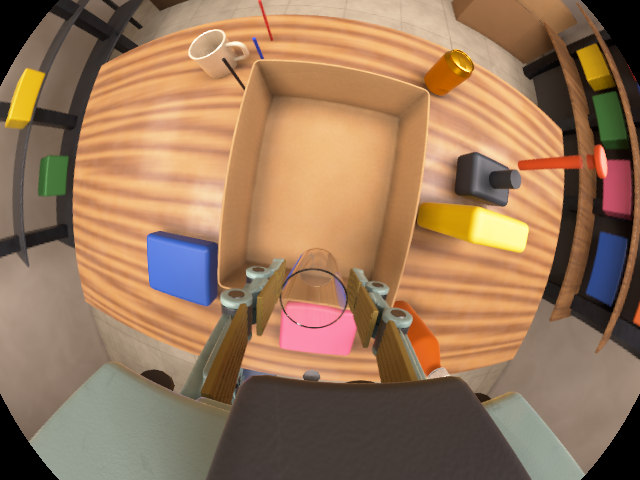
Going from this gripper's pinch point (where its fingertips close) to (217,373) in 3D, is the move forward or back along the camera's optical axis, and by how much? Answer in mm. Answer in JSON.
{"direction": "back", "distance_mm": 138}

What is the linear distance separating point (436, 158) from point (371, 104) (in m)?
0.17

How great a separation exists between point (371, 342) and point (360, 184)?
13.88 inches

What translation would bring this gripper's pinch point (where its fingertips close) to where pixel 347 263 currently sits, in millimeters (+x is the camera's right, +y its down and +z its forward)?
(57, 1, 209)

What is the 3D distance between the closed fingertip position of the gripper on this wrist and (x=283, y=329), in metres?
0.26

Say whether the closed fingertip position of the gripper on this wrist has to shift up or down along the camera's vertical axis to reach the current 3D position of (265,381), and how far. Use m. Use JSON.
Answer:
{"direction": "up", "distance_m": 0.029}

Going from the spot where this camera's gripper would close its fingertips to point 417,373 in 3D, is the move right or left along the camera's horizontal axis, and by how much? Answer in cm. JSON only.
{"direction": "right", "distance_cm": 4.6}

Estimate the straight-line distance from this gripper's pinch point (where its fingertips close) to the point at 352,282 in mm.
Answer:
35

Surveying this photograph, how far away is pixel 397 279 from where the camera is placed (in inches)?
11.36

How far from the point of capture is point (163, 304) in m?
0.43

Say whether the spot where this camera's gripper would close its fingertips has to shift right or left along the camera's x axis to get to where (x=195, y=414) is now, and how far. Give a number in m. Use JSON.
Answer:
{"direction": "left", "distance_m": 0.021}

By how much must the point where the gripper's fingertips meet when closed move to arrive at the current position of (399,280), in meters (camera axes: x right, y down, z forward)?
(0.115, 0.012, 0.083)

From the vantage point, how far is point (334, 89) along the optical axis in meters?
0.29

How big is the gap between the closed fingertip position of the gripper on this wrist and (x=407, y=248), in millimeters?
147

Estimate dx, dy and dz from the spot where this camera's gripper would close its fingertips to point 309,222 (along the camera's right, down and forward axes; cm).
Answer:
(-1.6, -7.7, 19.3)

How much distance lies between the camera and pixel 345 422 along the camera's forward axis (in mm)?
16

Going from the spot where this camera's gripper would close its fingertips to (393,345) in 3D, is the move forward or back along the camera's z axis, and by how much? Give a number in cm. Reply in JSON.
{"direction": "back", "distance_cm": 9.9}

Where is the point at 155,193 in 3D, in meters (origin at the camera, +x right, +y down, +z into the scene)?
(-0.376, -0.106, 0.380)

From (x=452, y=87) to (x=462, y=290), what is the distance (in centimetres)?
45.5

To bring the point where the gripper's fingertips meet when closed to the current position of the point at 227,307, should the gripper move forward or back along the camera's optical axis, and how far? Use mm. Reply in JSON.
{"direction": "back", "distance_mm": 83}
